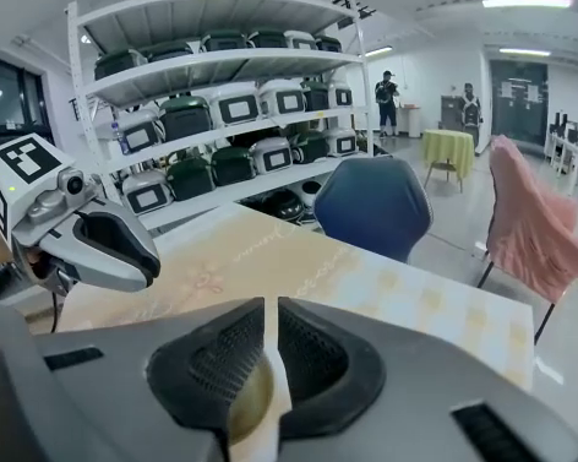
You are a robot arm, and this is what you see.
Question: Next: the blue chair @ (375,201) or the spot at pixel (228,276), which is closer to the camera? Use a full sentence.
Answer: Between the spot at pixel (228,276) and the blue chair @ (375,201), the nearer to the camera turns out to be the spot at pixel (228,276).

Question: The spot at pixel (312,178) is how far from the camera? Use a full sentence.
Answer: From the viewpoint of this photo, the spot at pixel (312,178) is 1683 mm away.

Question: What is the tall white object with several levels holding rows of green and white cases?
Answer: It is a shelving rack.

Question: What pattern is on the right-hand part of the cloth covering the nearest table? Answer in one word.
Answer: Checked

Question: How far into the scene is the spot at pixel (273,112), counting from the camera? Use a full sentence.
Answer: The spot at pixel (273,112) appears at a camera distance of 1022 mm.

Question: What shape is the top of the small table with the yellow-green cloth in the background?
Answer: Round

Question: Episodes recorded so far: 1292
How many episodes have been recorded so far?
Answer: 1292 episodes

